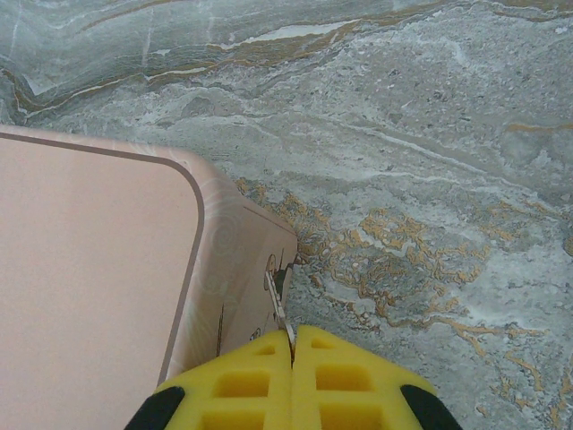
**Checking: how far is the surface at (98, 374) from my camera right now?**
3.2 inches

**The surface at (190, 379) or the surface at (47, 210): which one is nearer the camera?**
the surface at (190, 379)

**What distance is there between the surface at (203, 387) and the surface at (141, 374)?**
0.8 inches

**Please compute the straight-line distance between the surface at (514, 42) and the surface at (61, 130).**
9.4 inches

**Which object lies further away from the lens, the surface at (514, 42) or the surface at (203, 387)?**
the surface at (514, 42)

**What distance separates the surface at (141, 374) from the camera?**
3.0 inches

